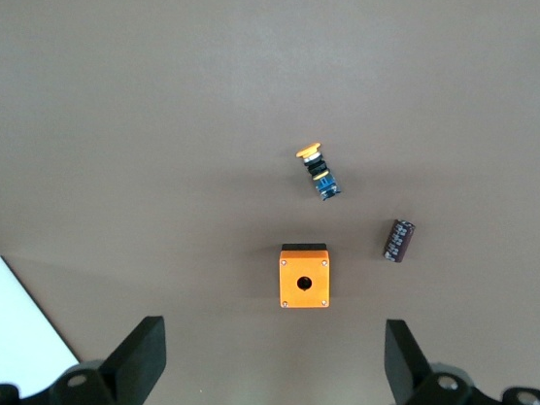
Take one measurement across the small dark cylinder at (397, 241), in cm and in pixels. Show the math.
Actual size ≈ 6.6 cm
Endpoints: (390, 261), (406, 221)
Apparent size = √((406 - 390)² + (261 - 221)²) = 43 px
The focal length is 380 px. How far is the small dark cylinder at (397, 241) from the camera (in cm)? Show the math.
Depth = focal length × actual size / apparent size = 380 × 6.6 / 43 = 58.3 cm
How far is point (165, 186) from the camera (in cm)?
57.9
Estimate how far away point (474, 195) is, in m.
0.583
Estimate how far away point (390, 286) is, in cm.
61.7
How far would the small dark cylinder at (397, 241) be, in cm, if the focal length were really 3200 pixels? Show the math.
Depth = focal length × actual size / apparent size = 3200 × 6.6 / 43 = 491.2 cm
